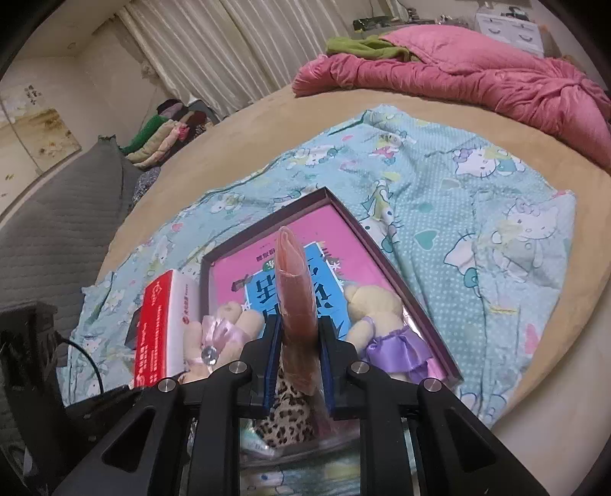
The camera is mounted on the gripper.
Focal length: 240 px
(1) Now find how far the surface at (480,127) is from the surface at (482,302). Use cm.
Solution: About 39.3 cm.
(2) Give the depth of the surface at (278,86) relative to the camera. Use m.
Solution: About 2.184 m.
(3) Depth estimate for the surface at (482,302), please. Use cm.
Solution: About 17.3 cm.
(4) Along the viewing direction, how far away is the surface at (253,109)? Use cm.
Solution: About 124.1 cm.
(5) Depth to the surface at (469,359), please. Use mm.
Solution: About 155 mm.
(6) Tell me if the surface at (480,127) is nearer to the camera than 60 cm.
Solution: Yes.
